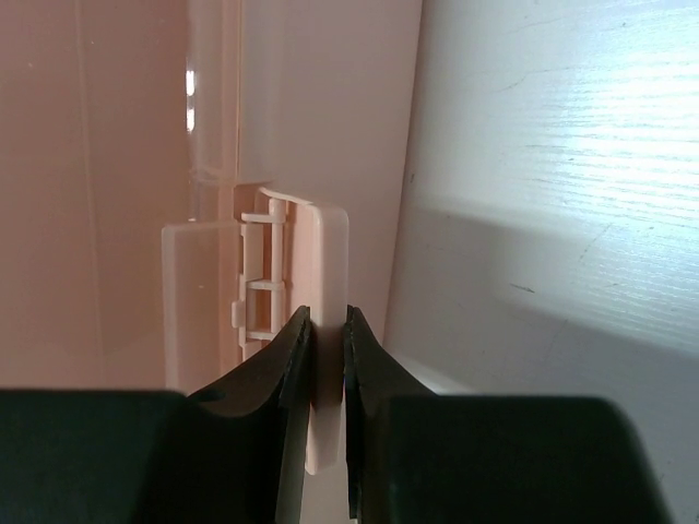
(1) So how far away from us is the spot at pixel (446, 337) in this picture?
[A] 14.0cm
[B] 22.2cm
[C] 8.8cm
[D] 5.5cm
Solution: B
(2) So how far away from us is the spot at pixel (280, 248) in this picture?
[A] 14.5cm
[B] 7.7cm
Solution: A
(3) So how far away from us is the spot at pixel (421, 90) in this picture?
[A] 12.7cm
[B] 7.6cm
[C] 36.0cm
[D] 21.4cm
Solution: D
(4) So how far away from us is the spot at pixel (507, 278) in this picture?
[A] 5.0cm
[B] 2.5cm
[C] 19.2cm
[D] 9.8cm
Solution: C
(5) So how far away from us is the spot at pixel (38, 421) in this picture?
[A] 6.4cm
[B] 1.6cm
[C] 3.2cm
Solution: C
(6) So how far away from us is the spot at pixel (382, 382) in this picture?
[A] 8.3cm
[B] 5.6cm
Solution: A
